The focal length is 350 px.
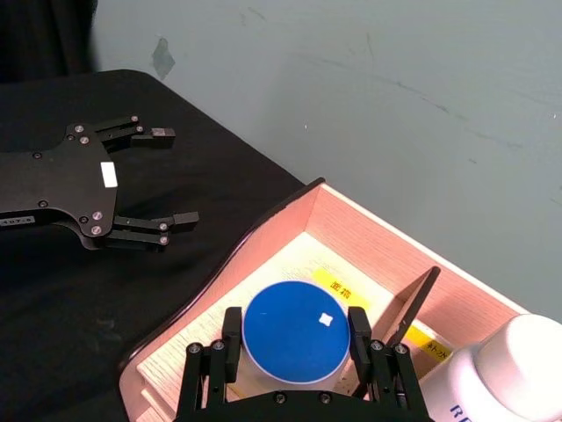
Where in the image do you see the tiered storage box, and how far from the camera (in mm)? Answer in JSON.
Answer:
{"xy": [263, 228], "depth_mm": 236}

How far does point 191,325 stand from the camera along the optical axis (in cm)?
22.4

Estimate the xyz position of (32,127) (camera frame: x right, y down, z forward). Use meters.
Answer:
(-0.342, -0.116, 0.476)

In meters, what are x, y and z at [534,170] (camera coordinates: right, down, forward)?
(0.238, -0.037, 0.319)

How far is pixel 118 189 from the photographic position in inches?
16.55

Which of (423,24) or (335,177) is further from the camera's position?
(335,177)

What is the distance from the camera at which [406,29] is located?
342mm

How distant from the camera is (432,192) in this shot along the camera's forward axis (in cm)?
39.2

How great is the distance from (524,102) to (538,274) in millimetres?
176

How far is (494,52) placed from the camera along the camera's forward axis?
0.302 meters

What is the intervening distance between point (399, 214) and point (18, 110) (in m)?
0.556

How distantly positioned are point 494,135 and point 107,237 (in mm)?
347

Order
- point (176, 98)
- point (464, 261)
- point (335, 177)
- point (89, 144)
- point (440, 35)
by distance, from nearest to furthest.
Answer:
1. point (89, 144)
2. point (440, 35)
3. point (464, 261)
4. point (335, 177)
5. point (176, 98)

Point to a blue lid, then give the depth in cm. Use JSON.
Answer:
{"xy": [291, 333], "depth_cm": 14.8}

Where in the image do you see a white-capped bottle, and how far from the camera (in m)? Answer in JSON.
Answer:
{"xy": [519, 370], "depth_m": 0.129}

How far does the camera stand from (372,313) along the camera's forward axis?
0.261 metres

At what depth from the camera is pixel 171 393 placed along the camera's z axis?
0.633 ft

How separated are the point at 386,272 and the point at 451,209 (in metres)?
0.165

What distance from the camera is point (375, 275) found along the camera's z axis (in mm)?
281

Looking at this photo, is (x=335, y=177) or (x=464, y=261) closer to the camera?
(x=464, y=261)
